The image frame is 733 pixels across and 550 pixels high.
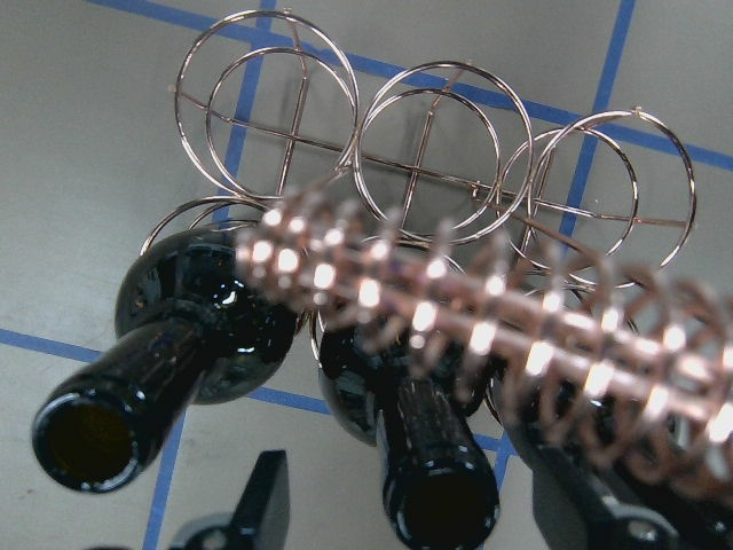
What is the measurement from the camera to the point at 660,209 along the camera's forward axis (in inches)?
14.67

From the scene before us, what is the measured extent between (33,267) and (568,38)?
397 millimetres

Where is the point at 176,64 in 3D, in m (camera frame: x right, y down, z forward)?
(-0.130, -0.137, 0.350)

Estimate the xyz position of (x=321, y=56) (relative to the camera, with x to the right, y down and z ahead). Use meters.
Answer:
(-0.035, -0.143, 0.352)

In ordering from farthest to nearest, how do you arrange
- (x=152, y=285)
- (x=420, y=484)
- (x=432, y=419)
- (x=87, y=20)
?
(x=87, y=20) → (x=152, y=285) → (x=432, y=419) → (x=420, y=484)

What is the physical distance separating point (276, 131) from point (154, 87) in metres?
0.086

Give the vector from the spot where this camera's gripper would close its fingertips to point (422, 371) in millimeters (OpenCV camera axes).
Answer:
(6, -26, 18)

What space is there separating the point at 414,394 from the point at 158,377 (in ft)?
0.241

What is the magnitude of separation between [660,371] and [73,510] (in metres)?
0.404

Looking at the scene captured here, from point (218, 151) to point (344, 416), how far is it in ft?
0.726

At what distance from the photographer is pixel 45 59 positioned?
13.67 inches

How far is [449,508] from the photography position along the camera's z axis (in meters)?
0.124

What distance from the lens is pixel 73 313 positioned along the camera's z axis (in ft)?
1.205

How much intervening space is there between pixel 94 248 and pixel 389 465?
1.014 ft

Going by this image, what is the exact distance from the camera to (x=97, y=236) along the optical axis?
0.362 meters

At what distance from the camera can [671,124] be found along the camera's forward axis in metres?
0.365

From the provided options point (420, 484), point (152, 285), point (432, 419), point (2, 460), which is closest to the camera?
point (420, 484)

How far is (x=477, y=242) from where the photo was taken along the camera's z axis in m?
0.369

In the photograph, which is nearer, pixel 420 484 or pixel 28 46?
pixel 420 484

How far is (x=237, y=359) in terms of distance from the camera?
0.625ft

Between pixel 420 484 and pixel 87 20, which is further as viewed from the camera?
pixel 87 20

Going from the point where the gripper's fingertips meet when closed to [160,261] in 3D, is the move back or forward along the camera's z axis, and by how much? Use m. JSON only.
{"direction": "forward", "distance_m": 0.044}

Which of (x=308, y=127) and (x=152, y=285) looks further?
(x=308, y=127)

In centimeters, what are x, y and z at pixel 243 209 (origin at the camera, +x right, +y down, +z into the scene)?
(-8.9, -4.3, 36.3)

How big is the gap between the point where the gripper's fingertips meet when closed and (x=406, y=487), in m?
0.037

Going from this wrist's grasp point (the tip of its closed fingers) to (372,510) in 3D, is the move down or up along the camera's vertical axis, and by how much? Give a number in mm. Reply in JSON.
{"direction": "down", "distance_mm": 117}

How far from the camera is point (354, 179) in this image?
0.361 meters
